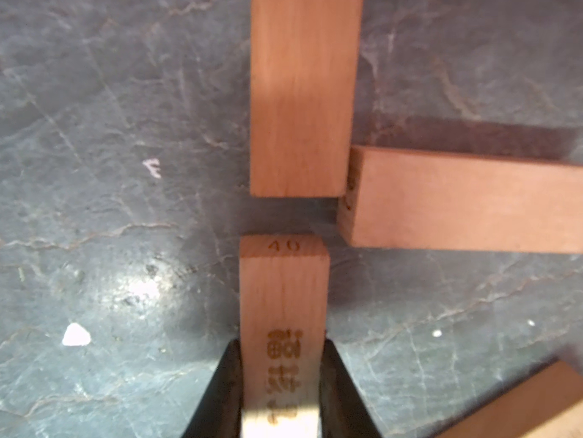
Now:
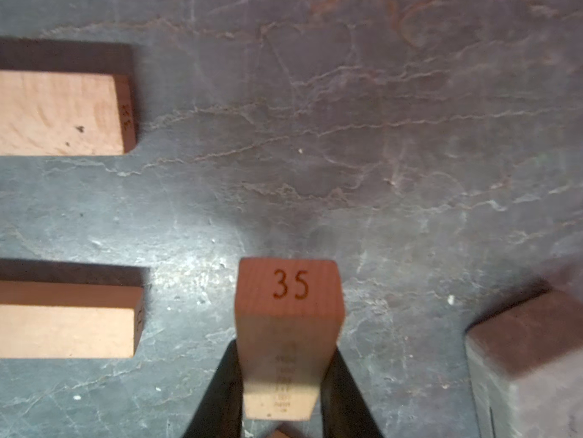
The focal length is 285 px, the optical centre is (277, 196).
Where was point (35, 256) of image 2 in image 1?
[454, 113]
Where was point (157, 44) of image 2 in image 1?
out of view
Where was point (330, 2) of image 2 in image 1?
out of view
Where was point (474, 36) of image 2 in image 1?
out of view
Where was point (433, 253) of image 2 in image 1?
out of view
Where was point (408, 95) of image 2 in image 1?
out of view
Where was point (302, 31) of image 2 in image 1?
out of view
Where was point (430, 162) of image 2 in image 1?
out of view
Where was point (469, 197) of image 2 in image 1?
out of view
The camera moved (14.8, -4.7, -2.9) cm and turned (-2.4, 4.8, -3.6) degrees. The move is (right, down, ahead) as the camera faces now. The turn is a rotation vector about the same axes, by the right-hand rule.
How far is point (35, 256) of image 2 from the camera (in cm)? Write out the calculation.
In image 1: (454, 113)
Lens distortion: small
Corrected for the turn = (454, 113) rotated by (2.4, -4.8, 3.6) degrees = (429, 114)
Shift in x = 429 - 35 = 394 px
Pixels from centre = 429 - 277 = 152 px
Depth = (focal length · move right - pixels from centre · move ahead) / shift = (285 · 14.8 - 152 · (-2.9)) / 394 = (4218 - (-440.8)) / 394 = 4658.8 / 394 = 11.8 cm
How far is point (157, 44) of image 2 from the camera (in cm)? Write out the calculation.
In image 1: out of view, so can't triangulate
Depth ≈ 10.2 cm
